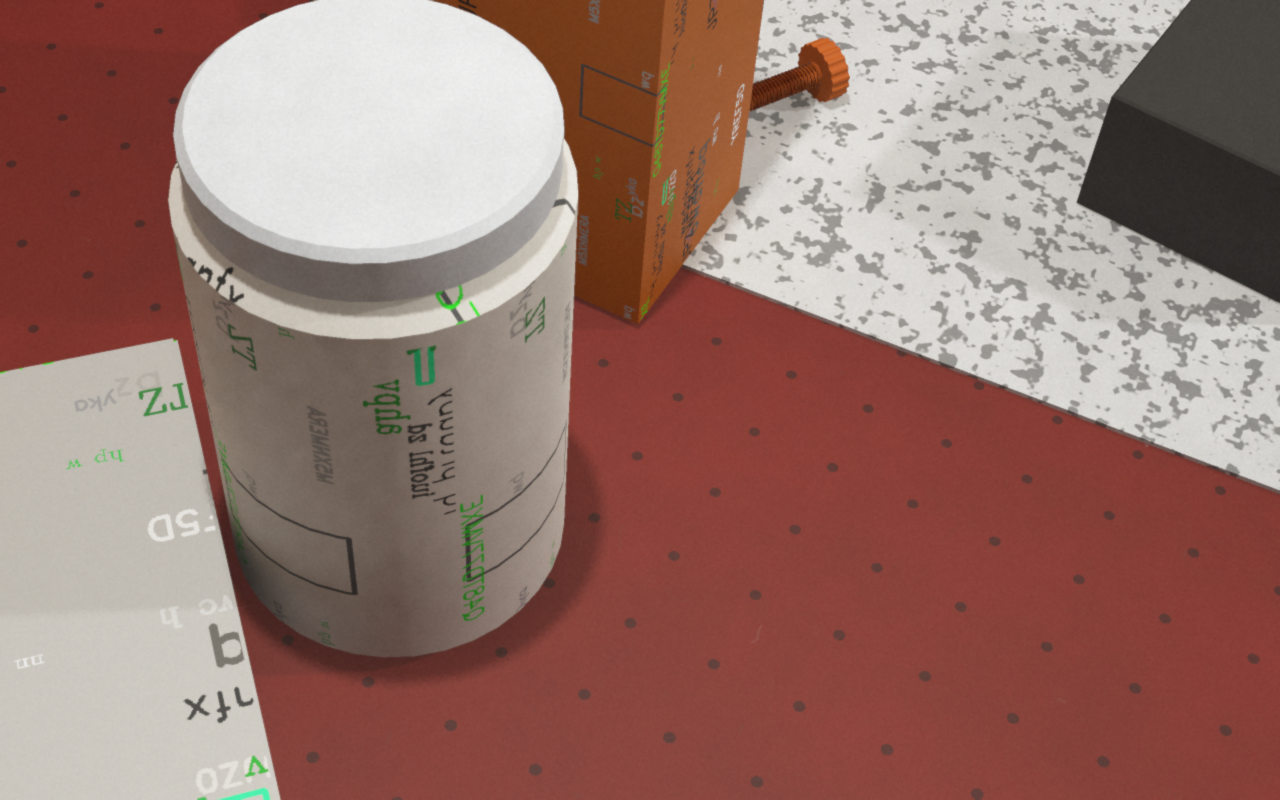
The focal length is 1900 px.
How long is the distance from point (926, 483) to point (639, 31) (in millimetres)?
146

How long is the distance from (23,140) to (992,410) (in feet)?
0.983

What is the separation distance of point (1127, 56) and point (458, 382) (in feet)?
1.075

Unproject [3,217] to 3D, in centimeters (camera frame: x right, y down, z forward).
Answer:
(-18.6, -5.3, 55.5)

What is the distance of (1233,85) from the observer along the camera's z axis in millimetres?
551

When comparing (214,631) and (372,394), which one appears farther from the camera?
(214,631)

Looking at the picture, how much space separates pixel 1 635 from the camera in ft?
1.415

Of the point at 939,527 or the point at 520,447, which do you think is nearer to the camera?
the point at 520,447

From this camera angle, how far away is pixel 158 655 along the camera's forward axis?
0.430 metres

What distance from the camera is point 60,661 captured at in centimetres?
42.8

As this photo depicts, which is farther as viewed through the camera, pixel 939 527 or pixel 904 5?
pixel 904 5

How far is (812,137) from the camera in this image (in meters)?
0.593

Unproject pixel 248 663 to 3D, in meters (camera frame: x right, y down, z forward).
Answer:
(-0.089, 0.060, 0.432)

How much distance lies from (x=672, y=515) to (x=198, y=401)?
133mm

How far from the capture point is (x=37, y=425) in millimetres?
469

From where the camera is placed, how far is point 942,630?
0.484m

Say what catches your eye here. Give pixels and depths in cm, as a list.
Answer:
- bolt [809,75]: 59.2 cm

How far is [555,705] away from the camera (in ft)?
1.523
